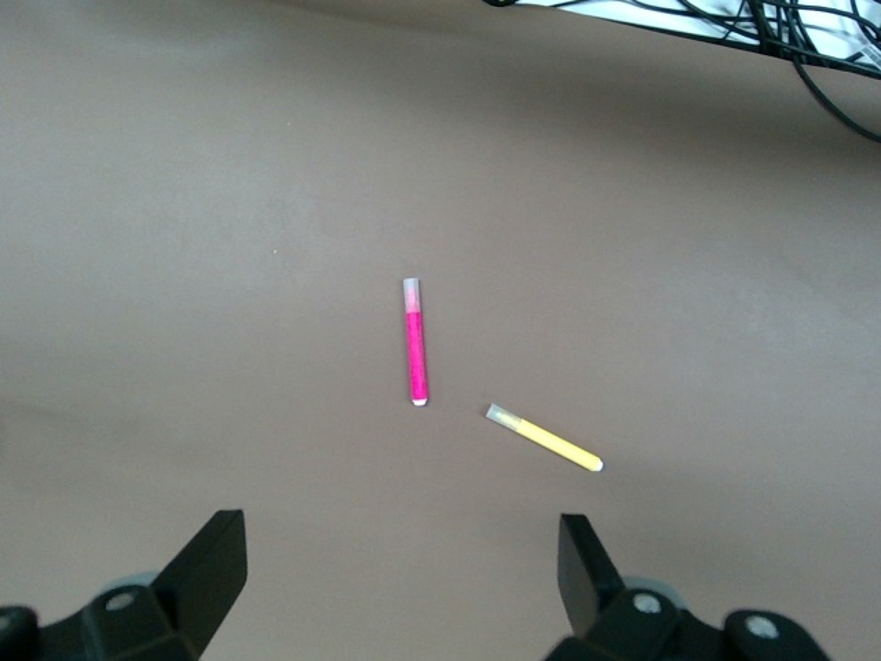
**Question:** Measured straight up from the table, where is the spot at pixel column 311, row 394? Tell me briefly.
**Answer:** Its height is 0.000 m.

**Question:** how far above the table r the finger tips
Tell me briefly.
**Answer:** I'd estimate 0.402 m.

